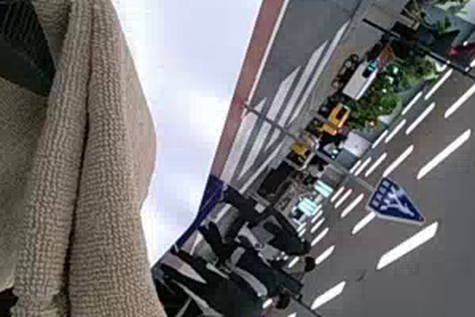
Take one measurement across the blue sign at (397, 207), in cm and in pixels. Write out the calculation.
Real size ≈ 44.4 cm
Endpoints: (375, 189), (416, 223)
Size in the image = sqrt((416 - 375)^2 + (223 - 189)^2) = 53 px
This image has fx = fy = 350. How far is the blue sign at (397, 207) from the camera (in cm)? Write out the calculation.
Depth = focal length * real size / size in the image = 350 * 44.4 / 53 = 293.2 cm
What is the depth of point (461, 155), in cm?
482.8
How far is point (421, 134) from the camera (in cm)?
674.9
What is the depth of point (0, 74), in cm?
15.8
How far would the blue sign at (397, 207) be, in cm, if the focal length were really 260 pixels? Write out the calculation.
Depth = focal length * real size / size in the image = 260 * 44.4 / 53 = 217.8 cm
